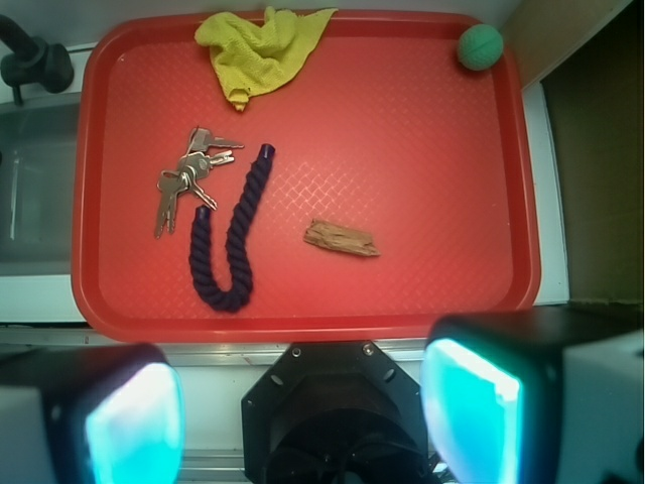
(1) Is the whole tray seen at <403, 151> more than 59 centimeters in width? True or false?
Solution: False.
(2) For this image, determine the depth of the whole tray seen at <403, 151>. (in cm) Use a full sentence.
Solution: The whole tray seen at <403, 151> has a depth from the camera of 29 centimeters.
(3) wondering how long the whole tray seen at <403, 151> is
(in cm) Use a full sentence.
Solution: The longest side of the whole tray seen at <403, 151> is approximately 40 centimeters.
